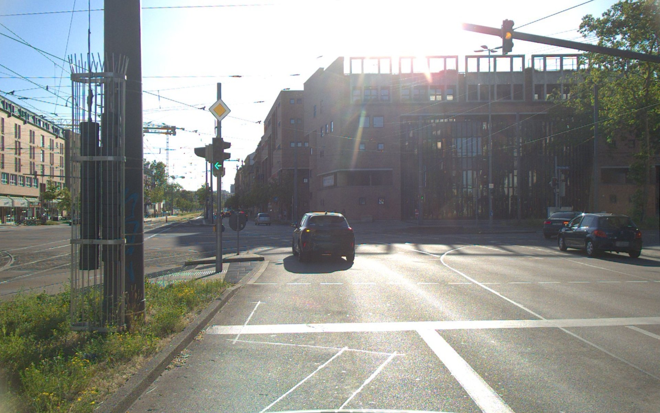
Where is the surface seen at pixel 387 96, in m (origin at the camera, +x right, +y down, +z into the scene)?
(6.92, -13.45, 73.53)

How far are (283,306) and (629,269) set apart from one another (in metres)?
10.7

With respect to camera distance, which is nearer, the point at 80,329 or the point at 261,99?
the point at 80,329

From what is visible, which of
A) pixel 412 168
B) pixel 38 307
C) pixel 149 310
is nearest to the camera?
pixel 149 310

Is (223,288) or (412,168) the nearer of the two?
(223,288)

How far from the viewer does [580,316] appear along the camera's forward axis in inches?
322

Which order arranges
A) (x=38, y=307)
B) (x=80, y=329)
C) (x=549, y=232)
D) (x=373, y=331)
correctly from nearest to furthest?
1. (x=80, y=329)
2. (x=373, y=331)
3. (x=38, y=307)
4. (x=549, y=232)

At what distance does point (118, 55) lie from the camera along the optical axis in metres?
6.74

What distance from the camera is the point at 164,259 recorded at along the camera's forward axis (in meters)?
19.3

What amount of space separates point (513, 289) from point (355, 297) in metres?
3.41

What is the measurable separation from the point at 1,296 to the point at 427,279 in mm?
8803

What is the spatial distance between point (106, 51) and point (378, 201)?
6441cm

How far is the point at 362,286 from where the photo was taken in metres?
10.9

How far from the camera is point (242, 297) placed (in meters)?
9.53

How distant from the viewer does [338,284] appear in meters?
11.3

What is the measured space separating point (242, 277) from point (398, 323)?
5414mm

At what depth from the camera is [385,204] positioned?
70.6 m

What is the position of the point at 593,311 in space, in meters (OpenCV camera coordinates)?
(4.01, 1.60, 8.62)

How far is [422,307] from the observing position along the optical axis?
28.4 feet

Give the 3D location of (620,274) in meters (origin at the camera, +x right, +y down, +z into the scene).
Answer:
(6.92, 1.65, 13.49)

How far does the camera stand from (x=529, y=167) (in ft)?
221

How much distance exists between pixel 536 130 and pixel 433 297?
63.0m
